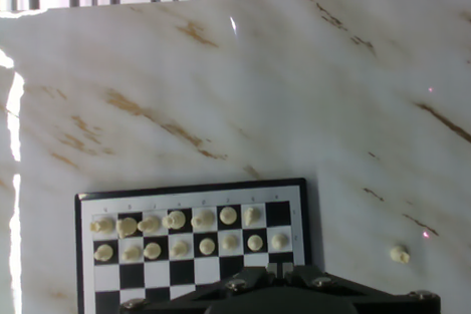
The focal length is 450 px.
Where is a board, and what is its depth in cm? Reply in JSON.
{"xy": [116, 280], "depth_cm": 41.2}
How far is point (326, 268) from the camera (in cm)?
42.7
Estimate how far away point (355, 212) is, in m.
0.43
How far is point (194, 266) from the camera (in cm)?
41.3
